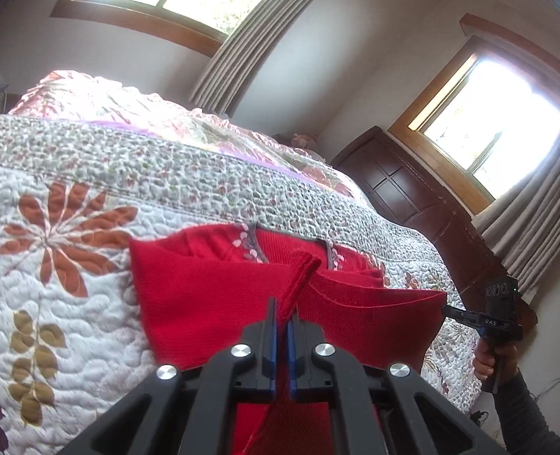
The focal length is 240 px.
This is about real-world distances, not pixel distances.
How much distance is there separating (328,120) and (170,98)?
1.47 metres

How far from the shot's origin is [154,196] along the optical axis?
0.30 m

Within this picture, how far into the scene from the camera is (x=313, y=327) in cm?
9.6

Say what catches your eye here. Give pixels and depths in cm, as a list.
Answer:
- red knit sweater (203,304): 24.1 cm

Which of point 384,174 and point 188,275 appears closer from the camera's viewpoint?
point 188,275

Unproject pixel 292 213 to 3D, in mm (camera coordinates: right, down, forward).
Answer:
(25, -27, 465)

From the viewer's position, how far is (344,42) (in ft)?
5.07

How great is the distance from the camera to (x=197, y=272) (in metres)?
0.26

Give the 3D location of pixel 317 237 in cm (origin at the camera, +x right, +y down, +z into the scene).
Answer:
(7.4, 2.0, 47.5)

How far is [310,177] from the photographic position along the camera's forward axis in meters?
1.37

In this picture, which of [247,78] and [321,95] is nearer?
[247,78]

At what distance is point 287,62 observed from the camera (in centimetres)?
155.7

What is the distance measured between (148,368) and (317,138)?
94.58 inches

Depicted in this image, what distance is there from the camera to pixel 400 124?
162.4 cm

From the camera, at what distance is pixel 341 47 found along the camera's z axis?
1.58 m

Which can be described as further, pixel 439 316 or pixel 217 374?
pixel 439 316

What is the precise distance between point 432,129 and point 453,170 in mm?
490

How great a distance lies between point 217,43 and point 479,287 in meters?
2.27
